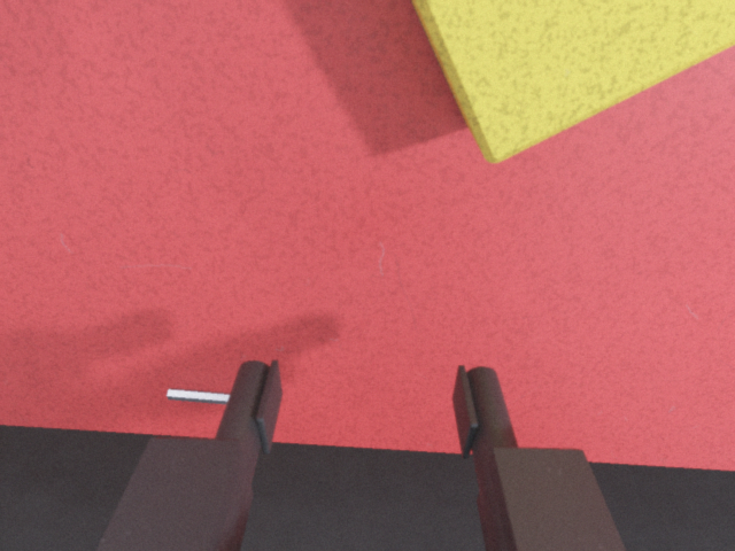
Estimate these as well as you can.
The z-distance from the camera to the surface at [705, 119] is 131 millimetres.
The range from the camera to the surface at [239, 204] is 151 millimetres.
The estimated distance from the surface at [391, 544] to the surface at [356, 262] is 366 millimetres.
